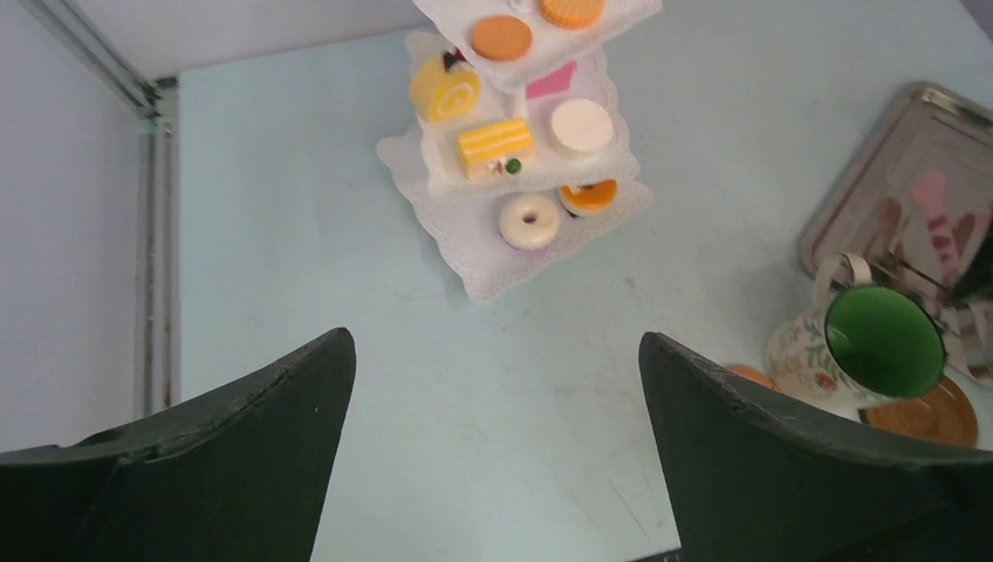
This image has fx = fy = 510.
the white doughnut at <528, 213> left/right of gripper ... Right.
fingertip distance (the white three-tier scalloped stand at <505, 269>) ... 411 mm.
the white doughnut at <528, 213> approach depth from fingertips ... 336 mm.
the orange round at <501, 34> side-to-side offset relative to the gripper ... Right: 5 mm.
